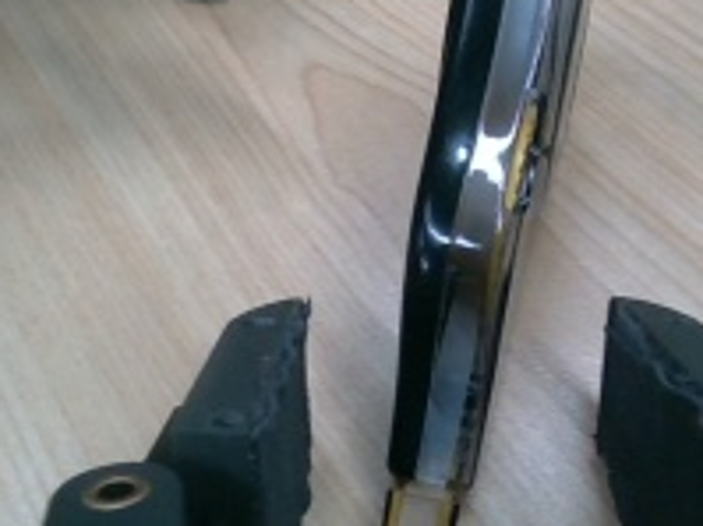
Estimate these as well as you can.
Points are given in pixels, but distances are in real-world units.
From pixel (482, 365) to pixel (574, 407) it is 35 millimeters.
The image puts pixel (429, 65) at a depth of 157 millimeters.
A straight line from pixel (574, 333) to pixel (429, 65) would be 67 millimeters long.
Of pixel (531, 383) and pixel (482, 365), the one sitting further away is pixel (531, 383).
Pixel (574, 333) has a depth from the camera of 117 millimeters.
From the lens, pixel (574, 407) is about 110 millimeters away.
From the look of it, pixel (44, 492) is 116 millimeters from the camera.
